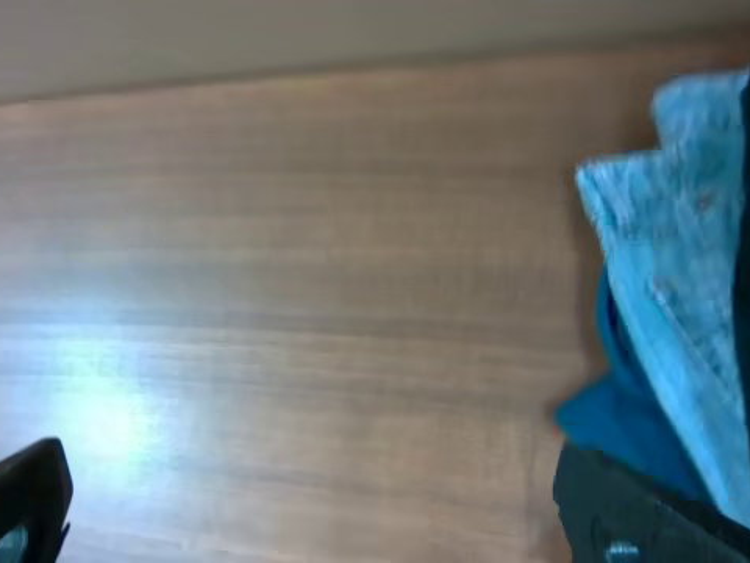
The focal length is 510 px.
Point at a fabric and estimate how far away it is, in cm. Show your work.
Pixel: (611, 419)
Edge pixels: (565, 431), (652, 389)
Span in pixels = √((652 - 565)² + (431 - 389)²) = 97 px
Real span ≈ 5.3 cm
Depth = focal length × real span / span in pixels = 510 × 5.3 / 97 = 27.9 cm
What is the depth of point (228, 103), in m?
0.452
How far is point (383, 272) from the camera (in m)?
0.364
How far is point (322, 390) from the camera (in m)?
0.343
